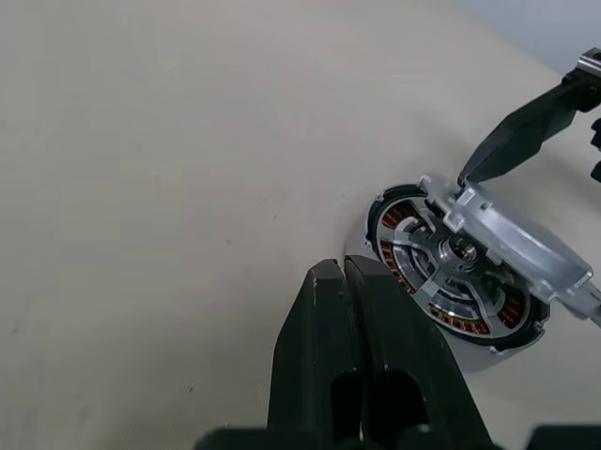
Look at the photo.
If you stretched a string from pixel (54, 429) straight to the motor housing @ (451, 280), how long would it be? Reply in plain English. distance from pixel (54, 429) to the motor housing @ (451, 280) is roughly 5.6 inches
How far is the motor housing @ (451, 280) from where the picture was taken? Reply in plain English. From the lens, the motor housing @ (451, 280) is about 6.0 inches away.
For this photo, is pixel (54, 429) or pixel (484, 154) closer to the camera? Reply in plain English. Between pixel (54, 429) and pixel (484, 154), the lens is nearest to pixel (54, 429).
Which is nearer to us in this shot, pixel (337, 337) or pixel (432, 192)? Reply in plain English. Between pixel (432, 192) and pixel (337, 337), the nearer to the camera turns out to be pixel (337, 337).
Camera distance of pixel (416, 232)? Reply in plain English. The depth of pixel (416, 232) is 6.4 inches.
